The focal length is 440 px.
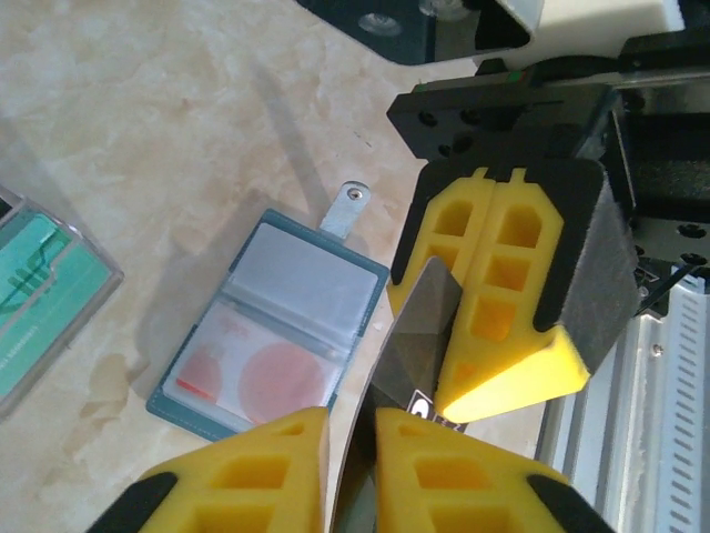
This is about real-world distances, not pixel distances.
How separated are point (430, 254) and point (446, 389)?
37mm

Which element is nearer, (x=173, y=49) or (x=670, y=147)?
(x=670, y=147)

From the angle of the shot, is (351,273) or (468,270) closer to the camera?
(468,270)

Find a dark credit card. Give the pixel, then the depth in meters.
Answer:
(419, 333), 0.102 meters

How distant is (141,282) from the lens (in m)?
0.29

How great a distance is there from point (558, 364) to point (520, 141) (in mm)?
55

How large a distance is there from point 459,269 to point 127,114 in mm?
317

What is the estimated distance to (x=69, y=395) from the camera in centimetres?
25.1

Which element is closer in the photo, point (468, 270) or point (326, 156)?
point (468, 270)

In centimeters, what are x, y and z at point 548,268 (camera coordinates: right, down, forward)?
(4.5, 0.0, 9.7)

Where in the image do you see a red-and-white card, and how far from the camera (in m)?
(261, 378), 0.272 m

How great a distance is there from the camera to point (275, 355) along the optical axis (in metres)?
0.28

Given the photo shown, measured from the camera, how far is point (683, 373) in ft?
1.24

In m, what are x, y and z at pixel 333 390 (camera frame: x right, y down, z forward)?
(-0.009, 0.078, 0.283)

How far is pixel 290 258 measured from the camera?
31.2 cm

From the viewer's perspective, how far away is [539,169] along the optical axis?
0.10 m

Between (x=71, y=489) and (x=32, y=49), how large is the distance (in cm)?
31.6

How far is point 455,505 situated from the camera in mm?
58

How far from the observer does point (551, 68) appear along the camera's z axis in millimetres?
117
